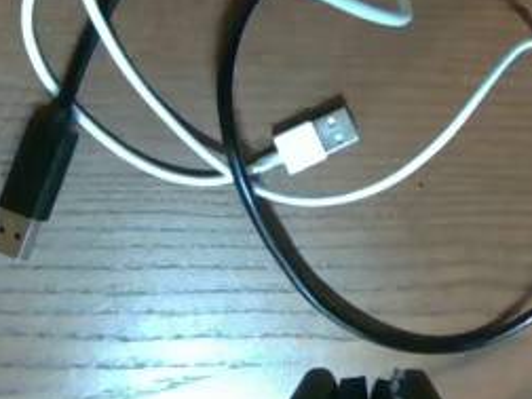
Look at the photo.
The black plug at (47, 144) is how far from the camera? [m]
roughly 0.196 m

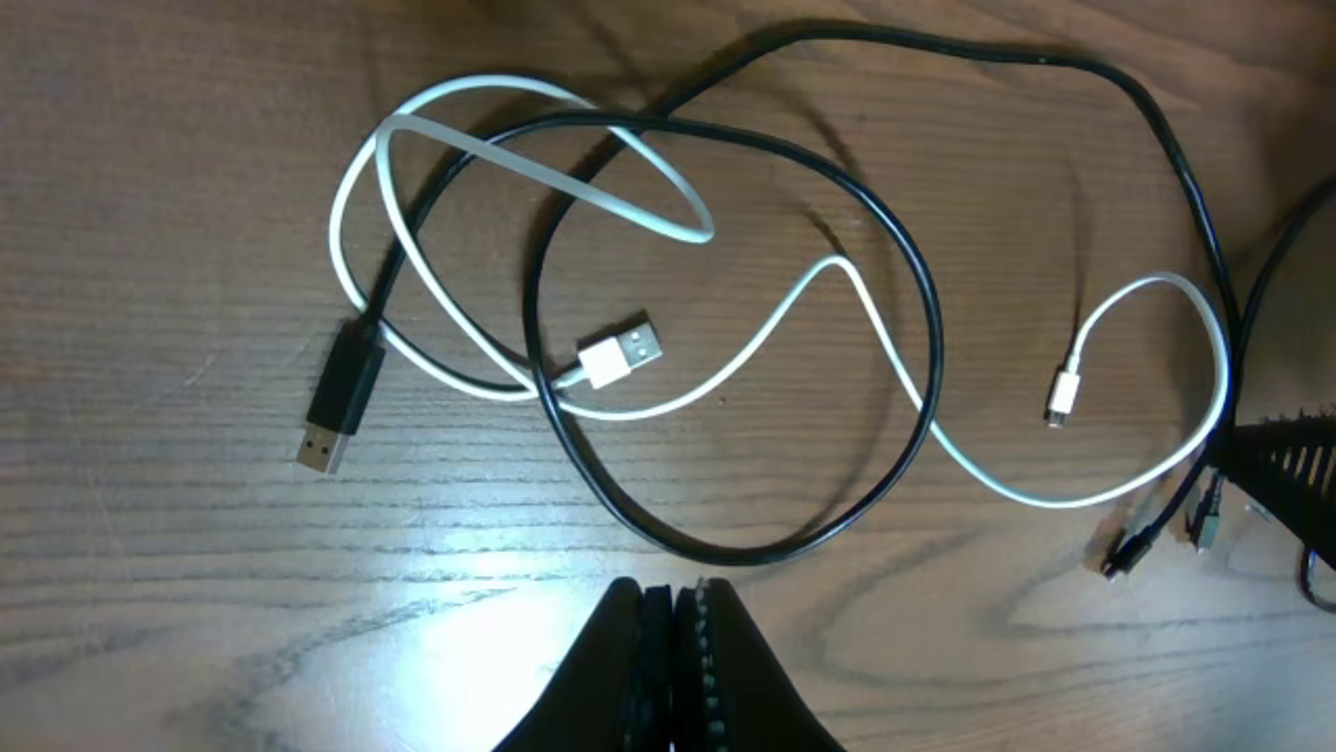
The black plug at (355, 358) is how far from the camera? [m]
roughly 0.196 m

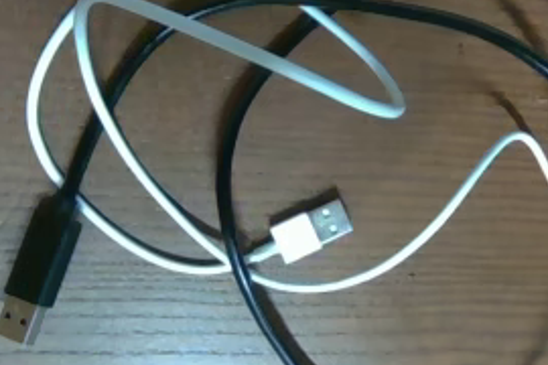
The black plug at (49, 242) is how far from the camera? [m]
roughly 0.195 m

